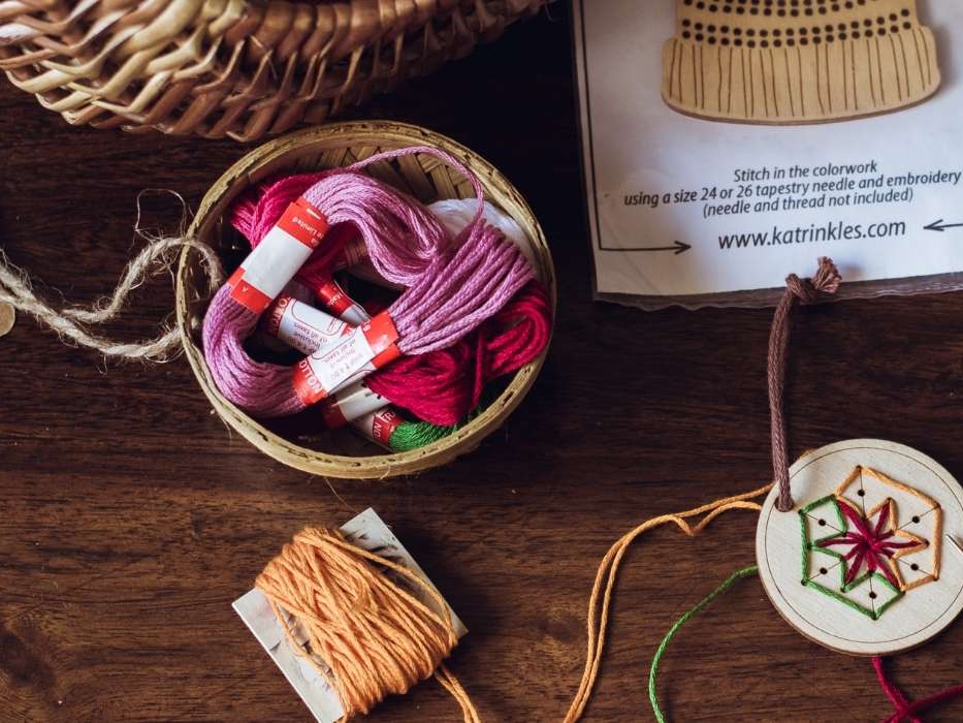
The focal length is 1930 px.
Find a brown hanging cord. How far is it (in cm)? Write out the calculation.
Position in the image: (779, 365)
Edge pixels: (773, 506), (820, 256)
Size in the image = sqrt((820 - 773)**2 + (506 - 256)**2) = 254 px
Real size ~ 7.0 cm
Distance from the camera = focal length * real size / size in the image = 1930 * 7.0 / 254 = 53.2 cm
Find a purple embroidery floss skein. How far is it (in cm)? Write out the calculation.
Position in the image: (402, 260)
Edge pixels: (211, 371), (490, 227)
Size in the image = sqrt((490 - 211)**2 + (371 - 227)**2) = 314 px
Real size ~ 7.9 cm
Distance from the camera = focal length * real size / size in the image = 1930 * 7.9 / 314 = 48.6 cm
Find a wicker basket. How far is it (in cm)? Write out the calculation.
Position in the image: (408, 180)
Edge pixels: (352, 476), (361, 121)
Size in the image = sqrt((361 - 352)**2 + (476 - 121)**2) = 355 px
Real size ~ 9.2 cm
Distance from the camera = focal length * real size / size in the image = 1930 * 9.2 / 355 = 50.0 cm
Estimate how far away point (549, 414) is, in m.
0.530
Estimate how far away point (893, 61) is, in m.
0.552
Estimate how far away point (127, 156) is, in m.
0.537
